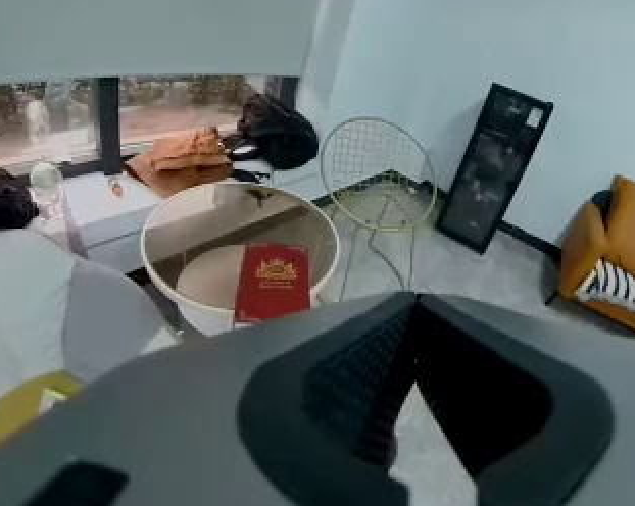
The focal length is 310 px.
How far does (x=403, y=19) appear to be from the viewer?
4.560 feet

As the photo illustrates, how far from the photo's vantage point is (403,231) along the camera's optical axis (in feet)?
6.234

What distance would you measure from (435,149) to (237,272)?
1.727 metres

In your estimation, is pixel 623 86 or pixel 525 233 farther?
pixel 525 233

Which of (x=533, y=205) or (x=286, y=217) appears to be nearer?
(x=286, y=217)

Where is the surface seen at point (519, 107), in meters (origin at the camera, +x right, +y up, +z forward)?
(1.095, 0.760, 1.316)

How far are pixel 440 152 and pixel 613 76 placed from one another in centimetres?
137.8

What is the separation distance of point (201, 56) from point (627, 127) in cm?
242.1

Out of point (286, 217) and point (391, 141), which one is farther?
point (391, 141)

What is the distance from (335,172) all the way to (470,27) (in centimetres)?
141.6

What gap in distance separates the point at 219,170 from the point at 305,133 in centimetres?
42.2

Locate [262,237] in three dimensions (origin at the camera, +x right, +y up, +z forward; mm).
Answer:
(-234, 61, 1380)

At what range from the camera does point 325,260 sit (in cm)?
104.9

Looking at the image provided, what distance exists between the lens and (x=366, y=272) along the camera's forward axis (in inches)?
63.42

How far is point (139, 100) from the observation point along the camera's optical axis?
1.261 m

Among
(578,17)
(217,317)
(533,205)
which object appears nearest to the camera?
(217,317)

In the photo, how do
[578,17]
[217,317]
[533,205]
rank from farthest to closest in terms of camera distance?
1. [533,205]
2. [578,17]
3. [217,317]

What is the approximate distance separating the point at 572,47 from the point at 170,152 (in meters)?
2.333

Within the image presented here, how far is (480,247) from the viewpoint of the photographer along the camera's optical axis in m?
1.845

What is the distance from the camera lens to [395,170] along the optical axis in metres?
2.397

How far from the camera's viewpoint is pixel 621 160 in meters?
1.312

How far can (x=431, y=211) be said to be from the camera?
6.971 feet

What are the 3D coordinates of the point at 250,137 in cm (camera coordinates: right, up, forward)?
(-31.5, 48.9, 133.8)
